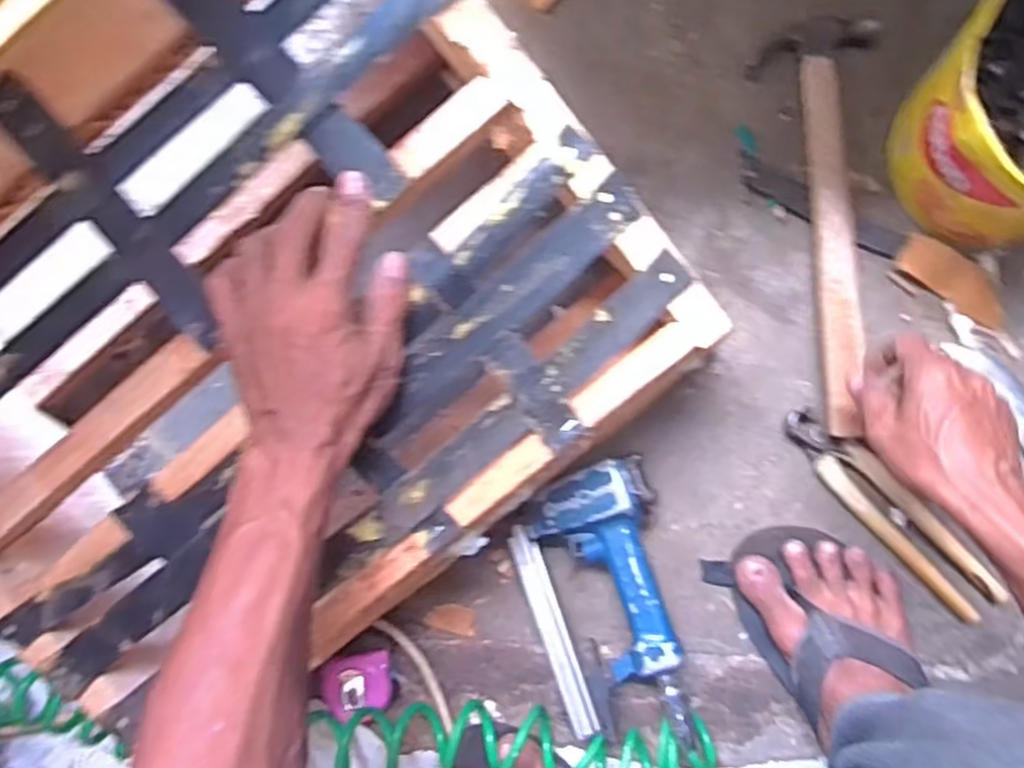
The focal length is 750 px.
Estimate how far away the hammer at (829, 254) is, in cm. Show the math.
Edge pixels: (847, 20), (831, 436)
Physical size parallel to the image plane ≈ 32.3 cm
Size in pixels = √((847 - 831)² + (436 - 20)²) = 416 px
Distance from the camera = focal length × physical size / size in pixels = 750 × 32.3 / 416 = 58.2 cm
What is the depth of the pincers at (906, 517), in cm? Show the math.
Edge pixels: (795, 409), (993, 604)
Physical size parallel to the image plane ≈ 22.6 cm
Size in pixels = √((993 - 795)² + (604 - 409)²) = 278 px
Distance from the camera = focal length × physical size / size in pixels = 750 × 22.6 / 278 = 61.0 cm
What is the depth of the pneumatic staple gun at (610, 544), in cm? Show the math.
Edge pixels: (629, 455), (686, 750)
Physical size parallel to the image plane ≈ 24.7 cm
Size in pixels = √((686 - 629)² + (750 - 455)²) = 300 px
Distance from the camera = focal length × physical size / size in pixels = 750 × 24.7 / 300 = 61.8 cm
